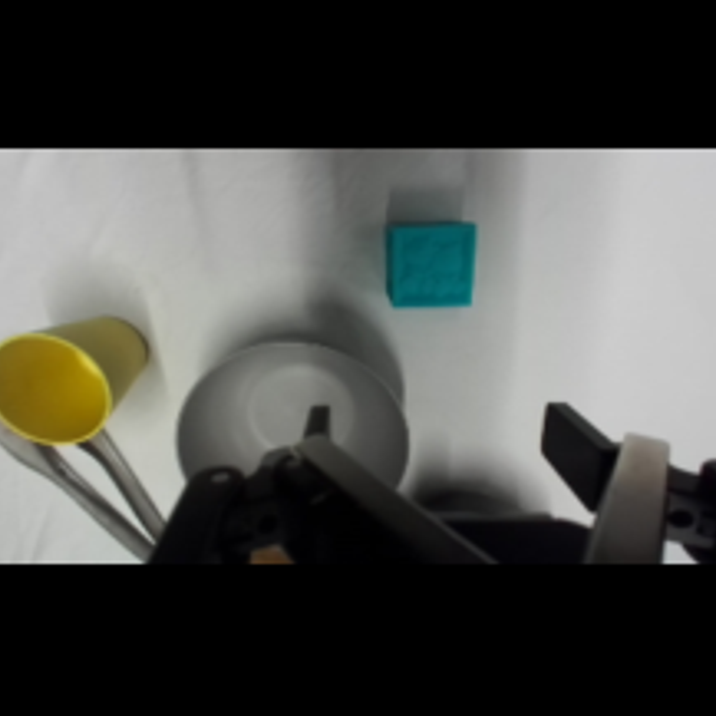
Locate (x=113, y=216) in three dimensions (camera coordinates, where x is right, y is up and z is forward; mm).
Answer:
(-181, 105, 296)

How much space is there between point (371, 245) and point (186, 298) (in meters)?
0.152

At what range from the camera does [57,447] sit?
0.355 metres

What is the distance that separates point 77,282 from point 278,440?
0.665ft

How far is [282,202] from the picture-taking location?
0.297 m

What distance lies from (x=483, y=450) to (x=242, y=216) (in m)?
0.289

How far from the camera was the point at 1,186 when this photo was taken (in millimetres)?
288

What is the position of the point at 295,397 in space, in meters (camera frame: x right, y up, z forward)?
(-0.054, -0.034, 0.340)

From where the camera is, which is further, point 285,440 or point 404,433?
point 285,440

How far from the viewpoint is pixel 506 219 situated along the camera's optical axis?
0.307m

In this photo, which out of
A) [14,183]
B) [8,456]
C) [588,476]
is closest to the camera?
[588,476]

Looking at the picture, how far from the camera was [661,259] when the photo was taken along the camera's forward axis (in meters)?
0.321

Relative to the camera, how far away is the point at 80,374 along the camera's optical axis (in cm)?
32.3

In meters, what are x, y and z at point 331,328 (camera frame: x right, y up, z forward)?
(-0.022, 0.024, 0.328)

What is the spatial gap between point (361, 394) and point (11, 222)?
0.292 m

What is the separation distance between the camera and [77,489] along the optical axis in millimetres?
361

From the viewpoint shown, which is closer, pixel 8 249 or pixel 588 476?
pixel 588 476

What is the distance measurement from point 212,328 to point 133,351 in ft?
0.197

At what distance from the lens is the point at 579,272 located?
322 millimetres

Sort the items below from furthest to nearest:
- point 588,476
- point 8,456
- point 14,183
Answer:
point 8,456 → point 14,183 → point 588,476

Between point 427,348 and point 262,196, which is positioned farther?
point 427,348

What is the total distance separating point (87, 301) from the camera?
12.41 inches

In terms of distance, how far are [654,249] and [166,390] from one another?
16.40 inches
